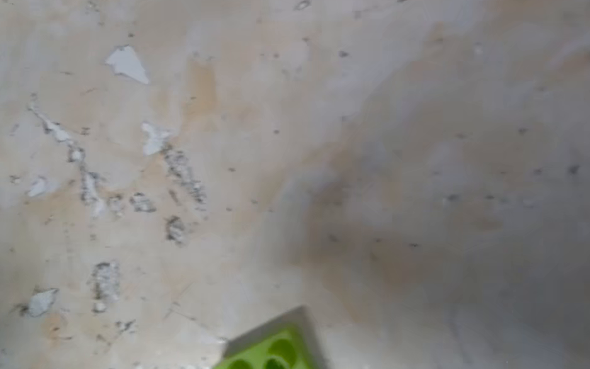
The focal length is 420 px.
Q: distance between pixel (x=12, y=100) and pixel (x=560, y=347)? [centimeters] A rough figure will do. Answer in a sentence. Measured point to point, pixel (x=12, y=100) and pixel (x=560, y=347) are 21 cm apart.
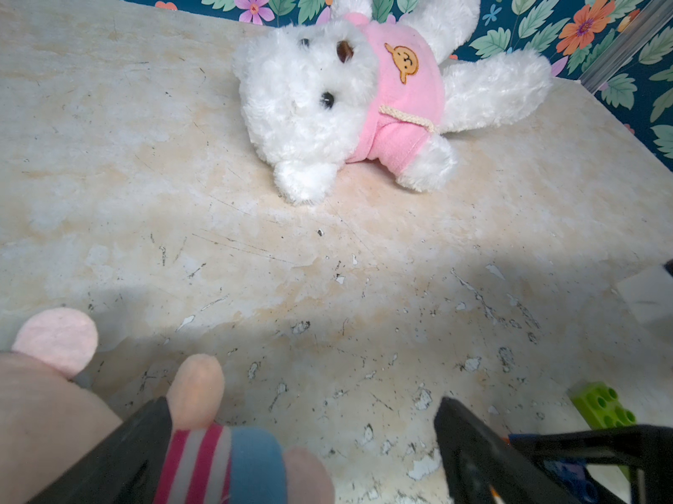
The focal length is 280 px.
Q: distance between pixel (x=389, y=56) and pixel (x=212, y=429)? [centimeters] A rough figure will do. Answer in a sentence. Measured point to point, pixel (x=389, y=56) and pixel (x=212, y=429) are 31 cm apart.
